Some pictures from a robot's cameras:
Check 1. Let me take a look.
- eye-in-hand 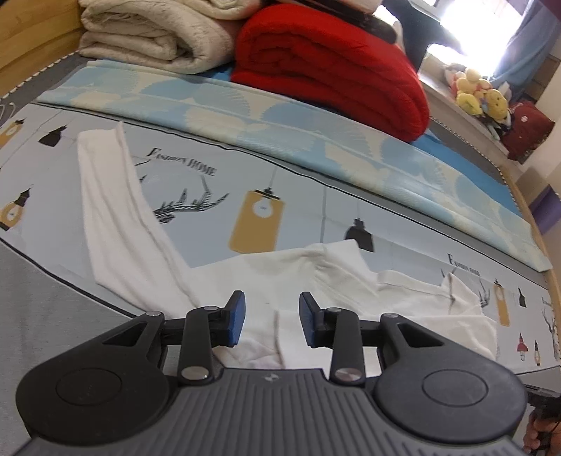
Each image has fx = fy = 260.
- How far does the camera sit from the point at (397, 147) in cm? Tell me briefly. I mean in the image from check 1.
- About 63.6 centimetres from the camera.
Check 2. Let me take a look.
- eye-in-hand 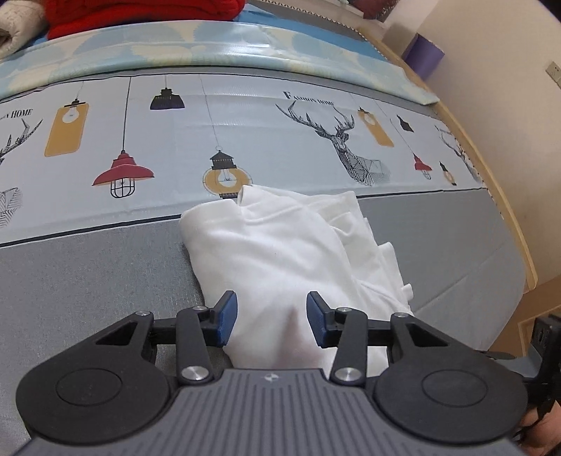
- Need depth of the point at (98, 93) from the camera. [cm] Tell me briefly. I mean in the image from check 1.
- Close to 45.4 centimetres.
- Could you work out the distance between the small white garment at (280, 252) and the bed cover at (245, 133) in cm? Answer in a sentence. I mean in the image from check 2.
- I'd say 24.2 centimetres.
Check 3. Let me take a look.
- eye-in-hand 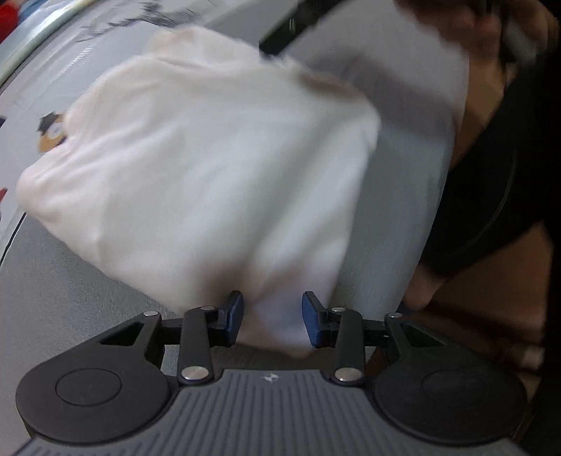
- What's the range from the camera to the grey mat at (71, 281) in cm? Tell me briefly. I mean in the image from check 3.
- 16.5 centimetres.
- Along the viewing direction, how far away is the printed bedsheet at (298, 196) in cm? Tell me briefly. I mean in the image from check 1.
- 43.7 centimetres.
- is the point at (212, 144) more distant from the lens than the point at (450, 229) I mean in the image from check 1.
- no
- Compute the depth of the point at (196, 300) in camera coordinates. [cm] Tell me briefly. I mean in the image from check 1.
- Close to 29.0 centimetres.
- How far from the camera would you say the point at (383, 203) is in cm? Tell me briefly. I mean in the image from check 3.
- Roughly 21.0 centimetres.
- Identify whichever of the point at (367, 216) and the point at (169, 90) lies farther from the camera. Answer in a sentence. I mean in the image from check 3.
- The point at (367, 216) is deeper.
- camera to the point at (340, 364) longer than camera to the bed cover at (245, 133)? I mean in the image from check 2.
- no
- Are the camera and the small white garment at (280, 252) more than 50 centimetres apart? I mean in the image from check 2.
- no
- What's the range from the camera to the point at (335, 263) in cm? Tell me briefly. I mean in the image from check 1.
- 37.9 centimetres.
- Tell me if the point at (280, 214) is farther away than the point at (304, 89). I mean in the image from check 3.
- no
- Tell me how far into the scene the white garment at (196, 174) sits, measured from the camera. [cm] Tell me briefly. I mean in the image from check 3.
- About 14.3 centimetres.
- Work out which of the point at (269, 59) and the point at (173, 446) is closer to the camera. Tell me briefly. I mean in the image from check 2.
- Going with the point at (173, 446).
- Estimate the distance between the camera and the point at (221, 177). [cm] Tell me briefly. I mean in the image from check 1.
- Somewhere near 41.1 centimetres.
